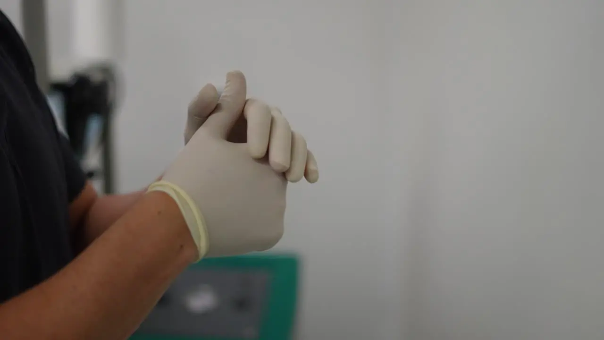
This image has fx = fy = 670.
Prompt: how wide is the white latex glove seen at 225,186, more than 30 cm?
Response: no

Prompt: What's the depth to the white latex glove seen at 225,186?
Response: 53.1 cm

